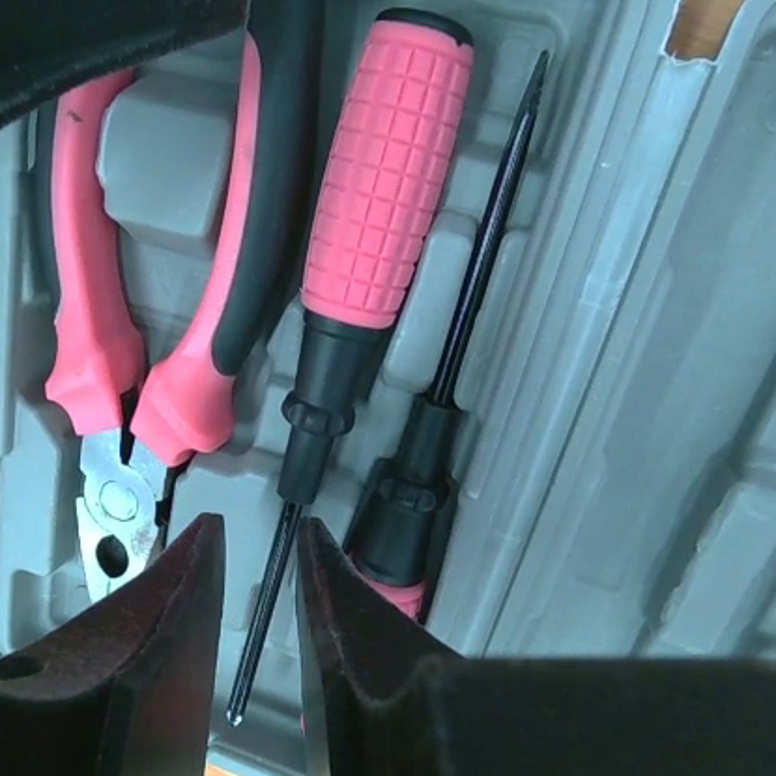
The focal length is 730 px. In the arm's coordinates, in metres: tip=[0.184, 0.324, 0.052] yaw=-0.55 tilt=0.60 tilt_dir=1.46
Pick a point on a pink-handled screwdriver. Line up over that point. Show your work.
Pink-handled screwdriver: at (397, 128)
Spot straight below the gripper: (285, 500)
Error right in the picture: about 0.023 m
Error up in the picture: about 0.077 m
Picture right, in the arm's axes = (cos(yaw), sin(yaw)) = (cos(-0.55), sin(-0.55)) = (0.853, -0.523)
Picture up, in the arm's axes = (-sin(yaw), cos(yaw)) = (0.523, 0.853)
Move = error right * picture right + error up * picture up = 0.023 * (0.853, -0.523) + 0.077 * (0.523, 0.853) = (0.060, 0.054) m
Target = tip + move = (0.184, 0.324) + (0.060, 0.054) = (0.244, 0.378) m
Distance to move = sqrt(0.060^2 + 0.054^2) = 0.081 m
Lined up before moving (within 0.02 m)? 0.081 >= 0.02, so no
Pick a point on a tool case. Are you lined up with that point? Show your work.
Tool case: at (675, 455)
Spot straight below the gripper: (285, 500)
Error right in the picture: about 0.082 m
Error up in the picture: about 0.014 m
Picture right, in the arm's axes = (cos(yaw), sin(yaw)) = (cos(-0.55), sin(-0.55)) = (0.853, -0.523)
Picture up, in the arm's axes = (-sin(yaw), cos(yaw)) = (0.523, 0.853)
Move = error right * picture right + error up * picture up = 0.082 * (0.853, -0.523) + 0.014 * (0.523, 0.853) = (0.077, -0.031) m
Target = tip + move = (0.184, 0.324) + (0.077, -0.031) = (0.261, 0.293) m
Distance to move = sqrt(0.077^2 + (-0.031)^2) = 0.083 m
Lined up (within 0.02 m)? 0.083 >= 0.02, so no
